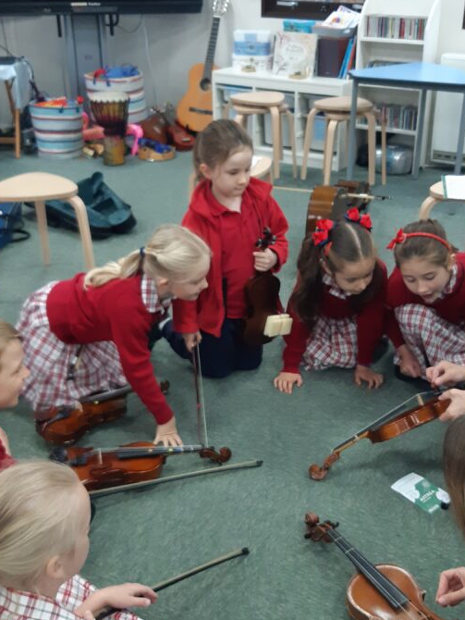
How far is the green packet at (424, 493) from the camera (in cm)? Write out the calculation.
Endpoints: (398, 479), (448, 509)
True span ≈ 16.9 cm
Span in the image = √((448 - 398)² + (509 - 479)²) = 58 px
Focal length ≈ 720 px
Distance from the camera = focal length × true span / span in the image = 720 × 16.9 / 58 = 209.8 cm
